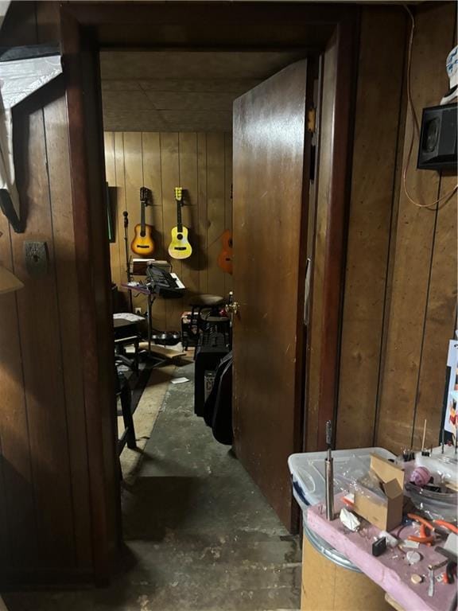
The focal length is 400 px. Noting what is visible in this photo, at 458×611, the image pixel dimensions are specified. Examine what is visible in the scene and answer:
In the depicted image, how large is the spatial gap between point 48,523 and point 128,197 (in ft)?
12.4

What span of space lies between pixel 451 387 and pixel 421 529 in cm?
51

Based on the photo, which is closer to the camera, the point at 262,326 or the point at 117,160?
the point at 262,326

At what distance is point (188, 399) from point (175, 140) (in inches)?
116

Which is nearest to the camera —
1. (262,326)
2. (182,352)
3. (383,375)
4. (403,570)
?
(403,570)

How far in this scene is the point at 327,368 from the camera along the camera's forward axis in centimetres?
151

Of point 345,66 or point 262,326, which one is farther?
point 262,326

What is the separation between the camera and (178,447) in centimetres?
266

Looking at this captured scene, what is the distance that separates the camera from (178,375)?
3.88 metres

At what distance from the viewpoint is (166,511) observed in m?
2.08

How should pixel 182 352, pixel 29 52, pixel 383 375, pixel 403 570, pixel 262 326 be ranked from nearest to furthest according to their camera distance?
pixel 403 570, pixel 29 52, pixel 383 375, pixel 262 326, pixel 182 352

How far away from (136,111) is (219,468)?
289 centimetres

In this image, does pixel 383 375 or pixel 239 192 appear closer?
pixel 383 375

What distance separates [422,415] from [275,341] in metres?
0.70

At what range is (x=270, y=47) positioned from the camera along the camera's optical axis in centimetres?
146

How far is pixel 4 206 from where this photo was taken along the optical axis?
1.32m

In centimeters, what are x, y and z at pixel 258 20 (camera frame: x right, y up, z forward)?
(9, 91, 128)

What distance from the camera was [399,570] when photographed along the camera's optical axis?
0.88 metres

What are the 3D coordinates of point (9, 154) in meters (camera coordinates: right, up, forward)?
(-0.72, 0.49, 1.32)

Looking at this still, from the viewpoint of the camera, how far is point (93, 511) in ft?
5.22

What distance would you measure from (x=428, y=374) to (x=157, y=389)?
2.60 metres

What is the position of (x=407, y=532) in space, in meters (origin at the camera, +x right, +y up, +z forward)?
(0.44, -0.56, 0.99)

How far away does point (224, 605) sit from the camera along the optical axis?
156cm
